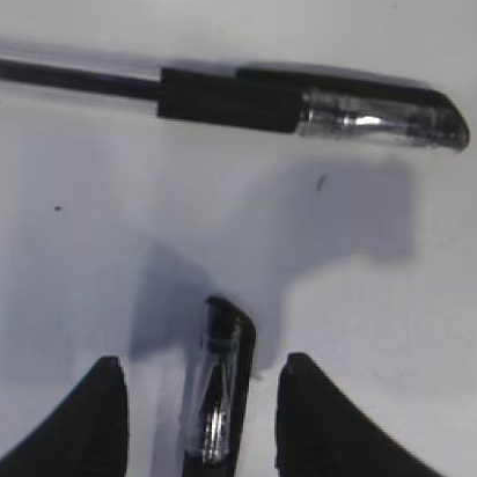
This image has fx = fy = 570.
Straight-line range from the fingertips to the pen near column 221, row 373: 1.0 cm.
